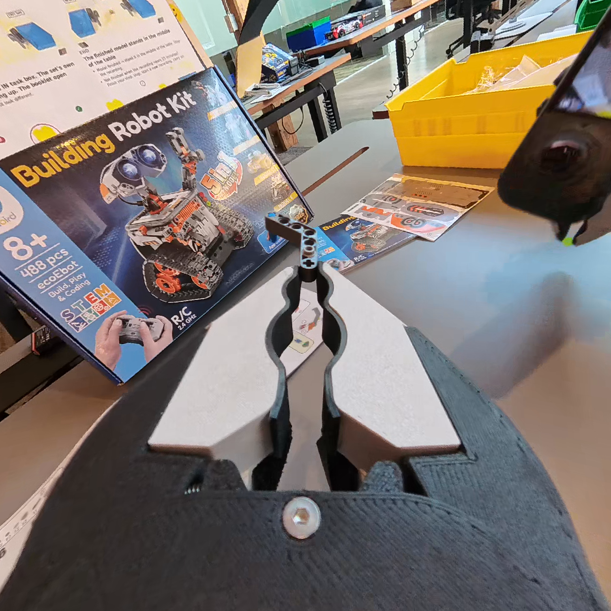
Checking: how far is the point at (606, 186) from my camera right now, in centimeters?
Roughly 13.4 centimeters.
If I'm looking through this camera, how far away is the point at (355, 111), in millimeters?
Roughly 3509 millimeters.
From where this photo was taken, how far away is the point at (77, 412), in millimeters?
Roughly 356 millimeters.
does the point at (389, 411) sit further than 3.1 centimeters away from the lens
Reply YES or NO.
YES.
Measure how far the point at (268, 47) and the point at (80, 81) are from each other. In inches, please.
Roughly 91.3 inches.
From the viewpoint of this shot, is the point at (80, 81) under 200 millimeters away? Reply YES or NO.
NO.
